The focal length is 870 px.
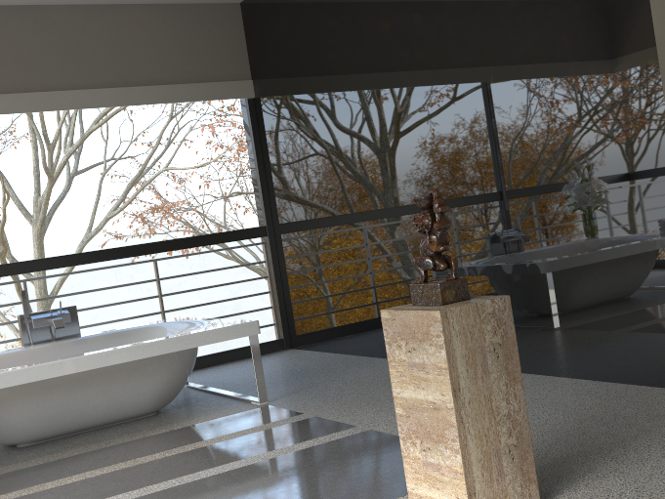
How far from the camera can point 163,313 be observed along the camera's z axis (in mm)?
10106

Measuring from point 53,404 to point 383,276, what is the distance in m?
2.42

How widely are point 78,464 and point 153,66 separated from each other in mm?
3654

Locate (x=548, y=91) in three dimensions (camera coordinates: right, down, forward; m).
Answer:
(1.12, -0.82, 4.56)

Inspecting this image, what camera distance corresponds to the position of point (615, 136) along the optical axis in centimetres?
424

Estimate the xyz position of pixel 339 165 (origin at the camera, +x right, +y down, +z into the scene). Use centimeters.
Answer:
(5, -62, 639)

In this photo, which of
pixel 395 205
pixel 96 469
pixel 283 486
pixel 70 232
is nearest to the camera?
pixel 283 486

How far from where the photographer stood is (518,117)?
4.78 meters

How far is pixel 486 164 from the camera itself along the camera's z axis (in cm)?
504

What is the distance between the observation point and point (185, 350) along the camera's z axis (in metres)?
5.23

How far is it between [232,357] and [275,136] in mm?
1877

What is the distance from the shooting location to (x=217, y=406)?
210 inches

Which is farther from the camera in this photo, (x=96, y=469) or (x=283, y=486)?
(x=96, y=469)

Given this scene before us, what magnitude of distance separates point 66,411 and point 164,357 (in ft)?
2.08

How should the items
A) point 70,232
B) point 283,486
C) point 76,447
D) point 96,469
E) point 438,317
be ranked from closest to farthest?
point 438,317, point 283,486, point 96,469, point 76,447, point 70,232

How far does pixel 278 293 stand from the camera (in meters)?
7.42

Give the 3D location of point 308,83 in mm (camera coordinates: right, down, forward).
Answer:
(-188, -1267, 6596)

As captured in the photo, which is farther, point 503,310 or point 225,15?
point 225,15

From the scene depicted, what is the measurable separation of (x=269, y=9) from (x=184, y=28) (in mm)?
735

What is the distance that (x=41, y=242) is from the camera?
19134 millimetres

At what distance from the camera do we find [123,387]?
5036mm

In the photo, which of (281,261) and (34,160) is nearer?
(281,261)

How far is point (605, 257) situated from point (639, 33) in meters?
1.09
